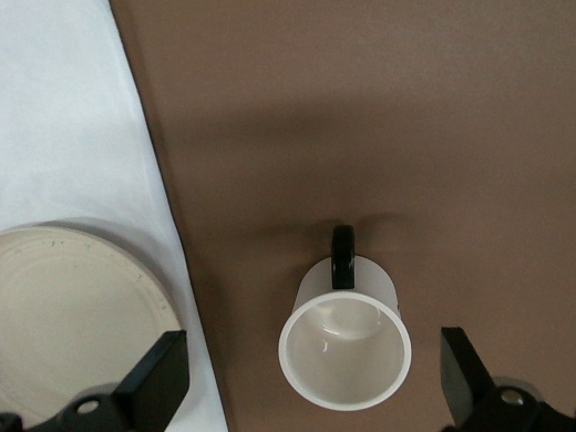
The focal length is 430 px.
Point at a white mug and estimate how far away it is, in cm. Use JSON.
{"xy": [343, 343], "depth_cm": 39.4}
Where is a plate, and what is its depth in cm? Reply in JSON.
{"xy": [75, 310], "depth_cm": 39.1}
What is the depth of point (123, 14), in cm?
34.6
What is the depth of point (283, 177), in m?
0.37
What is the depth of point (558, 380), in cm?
40.6
